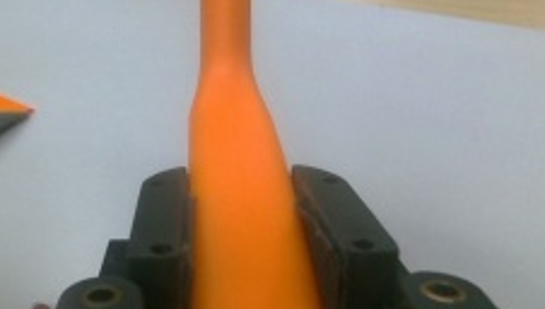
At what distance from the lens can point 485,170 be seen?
0.239m

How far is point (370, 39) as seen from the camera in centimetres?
32.4

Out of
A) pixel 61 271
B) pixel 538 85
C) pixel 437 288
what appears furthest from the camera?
pixel 538 85

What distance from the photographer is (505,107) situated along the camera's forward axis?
269mm

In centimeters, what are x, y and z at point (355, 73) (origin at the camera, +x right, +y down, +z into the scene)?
(4.4, -4.4, 29.9)

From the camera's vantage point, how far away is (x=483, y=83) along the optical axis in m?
0.285

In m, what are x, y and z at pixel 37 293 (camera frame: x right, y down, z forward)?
(-0.095, 0.056, 0.198)

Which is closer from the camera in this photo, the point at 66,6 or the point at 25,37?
the point at 25,37

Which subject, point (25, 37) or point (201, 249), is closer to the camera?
point (201, 249)

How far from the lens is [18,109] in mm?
293

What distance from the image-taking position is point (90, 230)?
22.3 centimetres

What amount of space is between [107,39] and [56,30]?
0.049 metres

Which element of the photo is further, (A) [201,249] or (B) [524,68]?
(B) [524,68]

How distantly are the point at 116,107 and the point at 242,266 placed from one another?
230 millimetres

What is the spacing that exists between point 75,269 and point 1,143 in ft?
0.364

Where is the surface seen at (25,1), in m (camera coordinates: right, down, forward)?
(-0.205, -0.128, 0.415)

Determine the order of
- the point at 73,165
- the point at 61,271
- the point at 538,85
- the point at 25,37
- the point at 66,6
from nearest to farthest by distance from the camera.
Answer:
the point at 61,271
the point at 73,165
the point at 538,85
the point at 25,37
the point at 66,6

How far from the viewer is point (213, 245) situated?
8.6 centimetres

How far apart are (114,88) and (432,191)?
0.187 metres

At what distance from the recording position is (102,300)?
69 millimetres

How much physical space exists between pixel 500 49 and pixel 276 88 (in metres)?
0.122

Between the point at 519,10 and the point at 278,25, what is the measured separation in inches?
6.24

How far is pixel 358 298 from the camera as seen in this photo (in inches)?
3.09
